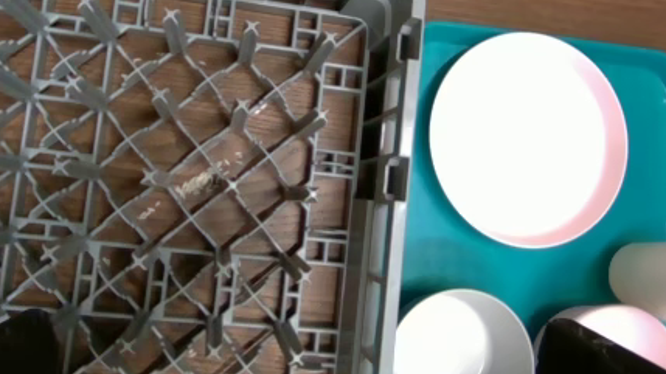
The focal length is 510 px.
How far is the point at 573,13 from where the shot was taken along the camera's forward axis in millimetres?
483

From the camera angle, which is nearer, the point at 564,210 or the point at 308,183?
the point at 308,183

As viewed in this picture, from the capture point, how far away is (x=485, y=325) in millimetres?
431

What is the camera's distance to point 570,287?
47.1 centimetres

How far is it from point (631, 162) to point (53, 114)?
0.51 meters

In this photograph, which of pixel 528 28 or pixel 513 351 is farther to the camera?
pixel 528 28

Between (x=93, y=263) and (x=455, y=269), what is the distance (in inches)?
11.59

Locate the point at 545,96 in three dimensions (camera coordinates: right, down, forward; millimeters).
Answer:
(191, -82, 463)

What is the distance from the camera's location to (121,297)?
372mm

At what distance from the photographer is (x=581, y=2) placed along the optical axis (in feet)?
1.59

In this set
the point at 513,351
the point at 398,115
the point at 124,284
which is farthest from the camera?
the point at 513,351

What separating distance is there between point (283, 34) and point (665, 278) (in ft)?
1.17

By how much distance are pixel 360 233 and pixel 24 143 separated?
25.9 centimetres

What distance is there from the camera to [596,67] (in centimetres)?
45.5

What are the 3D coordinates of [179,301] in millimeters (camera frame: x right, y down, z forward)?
(-118, 87, 382)

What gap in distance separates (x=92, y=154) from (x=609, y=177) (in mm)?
439

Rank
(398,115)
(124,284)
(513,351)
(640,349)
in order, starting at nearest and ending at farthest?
(398,115) → (124,284) → (513,351) → (640,349)

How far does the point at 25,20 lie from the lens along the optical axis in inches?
13.61

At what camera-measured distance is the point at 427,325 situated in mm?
436

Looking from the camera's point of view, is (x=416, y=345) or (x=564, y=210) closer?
(x=416, y=345)

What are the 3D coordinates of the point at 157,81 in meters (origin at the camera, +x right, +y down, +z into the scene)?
(-0.139, -0.083, 0.386)

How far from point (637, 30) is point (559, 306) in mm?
276

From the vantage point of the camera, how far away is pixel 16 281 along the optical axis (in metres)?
0.36
